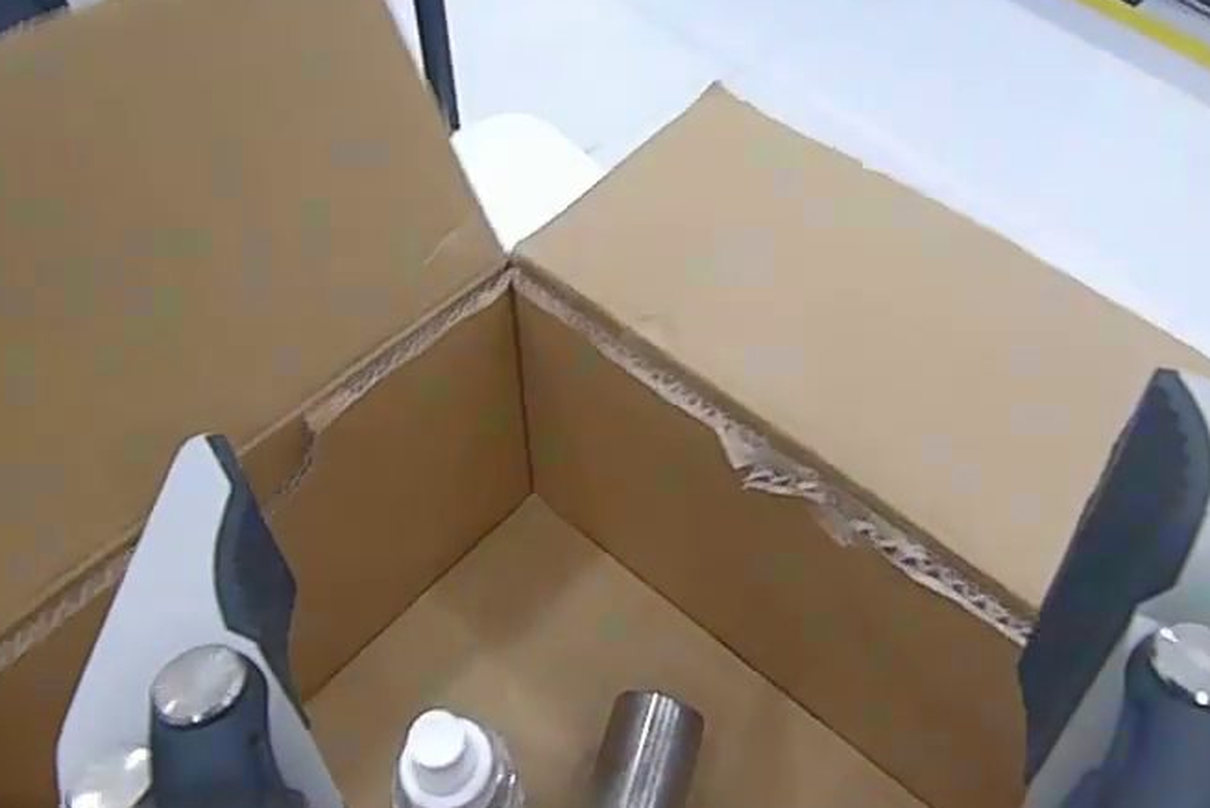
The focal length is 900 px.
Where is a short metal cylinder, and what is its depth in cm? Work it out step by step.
Pixel: (651, 770)
Edges: (595, 758), (692, 782)
Span in the image = √((692 - 595)² + (782 - 758)²) = 100 px
True span ≈ 3.7 cm
Distance from the camera = focal length · true span / span in the image = 900 · 3.7 / 100 = 33.3 cm
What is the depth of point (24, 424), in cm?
22.0
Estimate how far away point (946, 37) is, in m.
1.88
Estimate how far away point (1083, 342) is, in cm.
30.6
